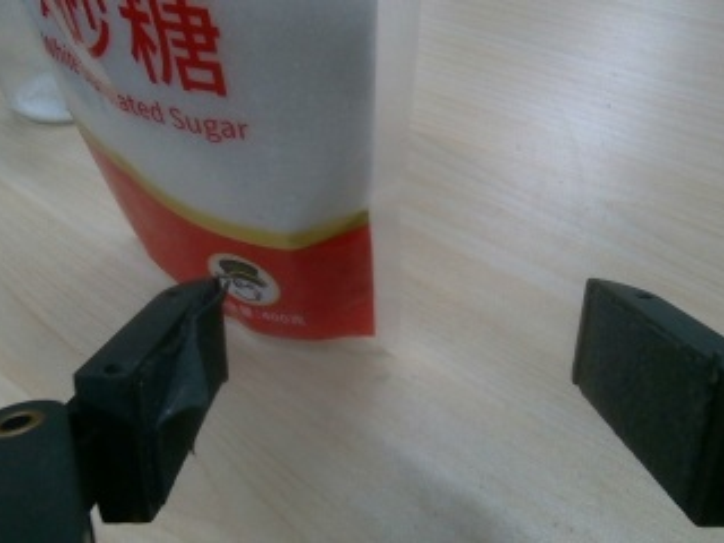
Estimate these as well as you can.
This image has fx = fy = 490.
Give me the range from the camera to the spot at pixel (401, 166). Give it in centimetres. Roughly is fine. about 23 cm
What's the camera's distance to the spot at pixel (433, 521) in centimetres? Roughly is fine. about 13 cm
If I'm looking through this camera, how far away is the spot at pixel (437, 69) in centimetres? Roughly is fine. about 29 cm
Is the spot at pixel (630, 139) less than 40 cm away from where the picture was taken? yes
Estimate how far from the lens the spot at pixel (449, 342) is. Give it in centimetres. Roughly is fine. about 17 cm
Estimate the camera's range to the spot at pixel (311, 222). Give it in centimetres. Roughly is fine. about 11 cm
